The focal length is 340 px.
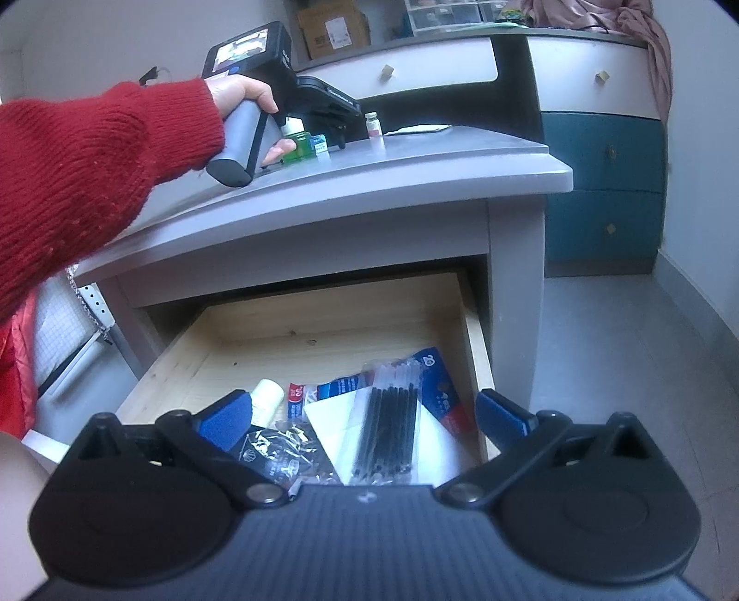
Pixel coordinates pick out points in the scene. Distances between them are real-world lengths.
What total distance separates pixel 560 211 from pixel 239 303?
2.826 ft

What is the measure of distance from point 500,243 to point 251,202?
165mm

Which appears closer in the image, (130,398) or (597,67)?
(130,398)

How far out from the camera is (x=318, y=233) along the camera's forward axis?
225 millimetres

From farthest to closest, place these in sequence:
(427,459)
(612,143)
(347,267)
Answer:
(612,143)
(347,267)
(427,459)

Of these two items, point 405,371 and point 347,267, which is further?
point 405,371

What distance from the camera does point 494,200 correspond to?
0.652ft

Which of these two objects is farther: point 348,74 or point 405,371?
point 348,74

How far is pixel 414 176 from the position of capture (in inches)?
7.19

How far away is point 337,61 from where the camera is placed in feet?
2.420

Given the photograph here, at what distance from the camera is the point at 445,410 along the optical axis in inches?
9.57

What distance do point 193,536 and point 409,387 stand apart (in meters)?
0.226

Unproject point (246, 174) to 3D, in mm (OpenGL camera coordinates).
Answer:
(-91, 105, -238)

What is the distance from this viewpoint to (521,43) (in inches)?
23.91

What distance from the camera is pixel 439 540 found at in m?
0.045

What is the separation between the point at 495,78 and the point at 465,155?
753 mm

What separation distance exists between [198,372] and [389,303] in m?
0.233

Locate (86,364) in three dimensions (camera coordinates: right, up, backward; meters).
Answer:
(-0.487, -0.090, -0.450)

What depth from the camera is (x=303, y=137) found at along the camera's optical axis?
0.377 metres

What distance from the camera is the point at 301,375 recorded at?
338mm

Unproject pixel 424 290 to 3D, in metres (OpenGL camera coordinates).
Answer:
(0.059, 0.023, -0.344)

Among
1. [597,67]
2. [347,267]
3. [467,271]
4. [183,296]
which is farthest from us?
[597,67]

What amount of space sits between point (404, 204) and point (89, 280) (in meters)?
0.290
